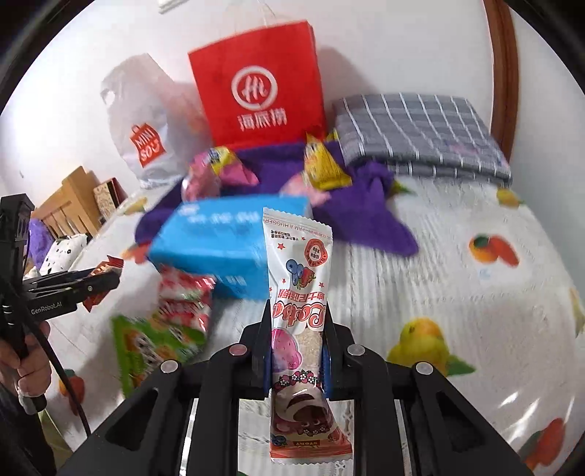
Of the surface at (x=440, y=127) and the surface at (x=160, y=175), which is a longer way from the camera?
the surface at (x=160, y=175)
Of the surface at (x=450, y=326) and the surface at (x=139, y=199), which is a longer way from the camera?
the surface at (x=139, y=199)
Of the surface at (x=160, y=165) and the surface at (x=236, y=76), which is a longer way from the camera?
the surface at (x=160, y=165)
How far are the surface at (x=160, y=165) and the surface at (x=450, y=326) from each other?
56.4 centimeters
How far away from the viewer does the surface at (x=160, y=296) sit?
18.1 centimeters
